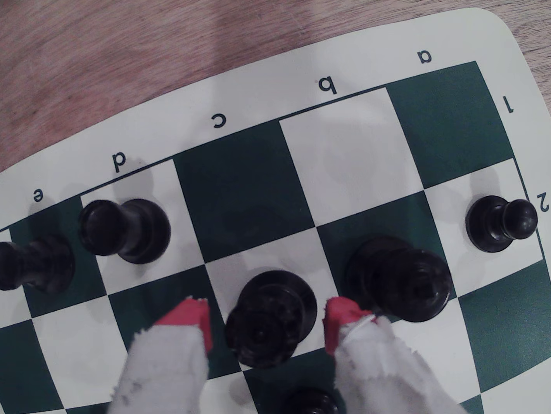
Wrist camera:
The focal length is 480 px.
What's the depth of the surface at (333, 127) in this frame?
153mm
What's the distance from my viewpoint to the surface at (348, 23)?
156mm
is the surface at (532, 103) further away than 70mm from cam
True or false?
true
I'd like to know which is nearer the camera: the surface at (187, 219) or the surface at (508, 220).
the surface at (508, 220)
